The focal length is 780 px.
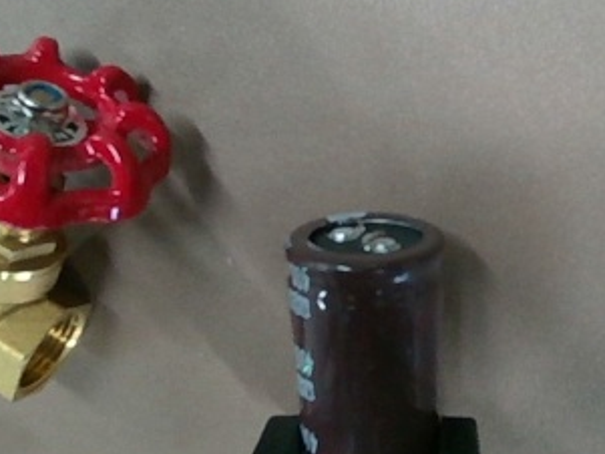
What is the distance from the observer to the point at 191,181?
0.18m

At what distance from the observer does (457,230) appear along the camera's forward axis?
0.17m

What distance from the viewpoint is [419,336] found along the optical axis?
14.2cm

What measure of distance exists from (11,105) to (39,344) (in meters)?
0.05

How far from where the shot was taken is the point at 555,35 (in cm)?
15.1

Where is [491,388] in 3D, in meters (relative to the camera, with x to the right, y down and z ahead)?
(0.042, 0.036, 0.171)

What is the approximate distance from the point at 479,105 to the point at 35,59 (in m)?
0.09

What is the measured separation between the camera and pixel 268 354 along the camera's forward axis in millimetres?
185

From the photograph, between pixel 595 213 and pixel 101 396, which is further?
pixel 101 396

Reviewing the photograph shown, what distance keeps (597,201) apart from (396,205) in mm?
43

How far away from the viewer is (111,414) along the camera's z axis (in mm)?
200

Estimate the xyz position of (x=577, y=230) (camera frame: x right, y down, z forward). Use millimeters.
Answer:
(58, 1, 158)

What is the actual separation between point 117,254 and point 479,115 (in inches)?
3.53

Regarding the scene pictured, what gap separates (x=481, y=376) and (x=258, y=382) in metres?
0.05

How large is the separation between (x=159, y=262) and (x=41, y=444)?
0.06m

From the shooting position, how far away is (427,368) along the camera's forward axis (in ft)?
0.48

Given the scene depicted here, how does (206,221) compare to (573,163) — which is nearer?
(573,163)

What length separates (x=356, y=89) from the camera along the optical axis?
165 millimetres

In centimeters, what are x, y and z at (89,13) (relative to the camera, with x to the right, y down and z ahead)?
(-4.6, -4.7, 17.8)

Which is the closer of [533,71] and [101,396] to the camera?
[533,71]

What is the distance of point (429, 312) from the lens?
0.469 feet
